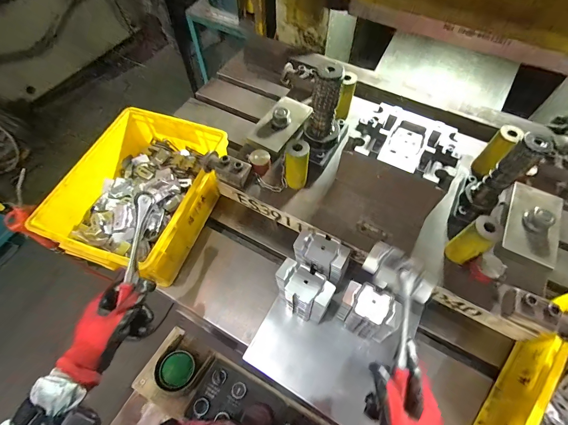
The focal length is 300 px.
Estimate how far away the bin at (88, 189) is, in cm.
64.2
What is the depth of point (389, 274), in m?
0.392
